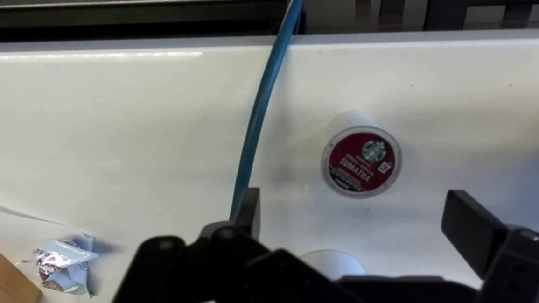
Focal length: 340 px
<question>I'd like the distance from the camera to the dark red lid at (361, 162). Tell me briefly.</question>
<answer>Depth: 206 millimeters.</answer>
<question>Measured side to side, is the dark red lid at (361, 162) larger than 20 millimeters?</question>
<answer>yes</answer>
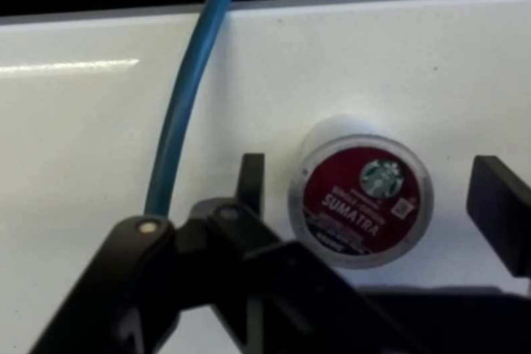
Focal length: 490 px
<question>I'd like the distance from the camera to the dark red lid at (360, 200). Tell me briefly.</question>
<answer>Depth: 164 millimeters.</answer>
